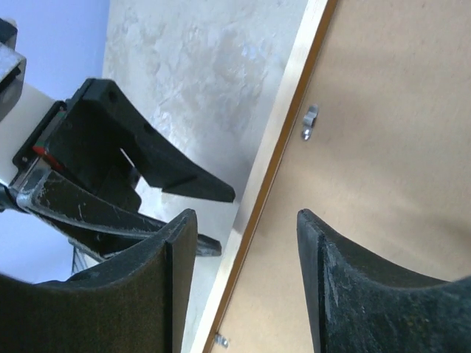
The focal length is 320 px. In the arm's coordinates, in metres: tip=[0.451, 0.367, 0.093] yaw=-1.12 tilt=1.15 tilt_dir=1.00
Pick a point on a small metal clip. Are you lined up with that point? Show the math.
Small metal clip: at (312, 111)
Where the gripper would land if lowered straight down: (341, 207)
Offset right in the picture ≈ -0.017 m
Offset up in the picture ≈ 0.062 m
Picture right, in the arm's axes = (cos(yaw), sin(yaw)) = (cos(-1.12), sin(-1.12)) = (0.436, -0.900)
Picture up, in the arm's axes = (-sin(yaw), cos(yaw)) = (0.900, 0.436)
Move = offset right × picture right + offset up × picture up = -0.017 × (0.436, -0.900) + 0.062 × (0.900, 0.436) = (0.048, 0.042) m
Goal = tip + move = (0.451, 0.367) + (0.048, 0.042) = (0.499, 0.409) m
Distance to move = √(0.048² + 0.042²) = 0.064 m
Lined up (within 0.02 m)? 0.064 ≥ 0.02, so no
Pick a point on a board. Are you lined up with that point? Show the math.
Board: at (423, 168)
Where the gripper would land if lowered straight down: (341, 207)
Offset right in the picture ≈ 0.049 m
Offset up in the picture ≈ 0.023 m
Picture right, in the arm's axes = (cos(yaw), sin(yaw)) = (cos(-1.12), sin(-1.12)) = (0.436, -0.900)
Picture up, in the arm's axes = (-sin(yaw), cos(yaw)) = (0.900, 0.436)
Move = offset right × picture right + offset up × picture up = 0.049 × (0.436, -0.900) + 0.023 × (0.900, 0.436) = (0.042, -0.034) m
Goal = tip + move = (0.451, 0.367) + (0.042, -0.034) = (0.493, 0.333) m
Distance to move = √(0.042² + (-0.034)²) = 0.054 m
Lined up (within 0.02 m)? 0.054 ≥ 0.02, so no
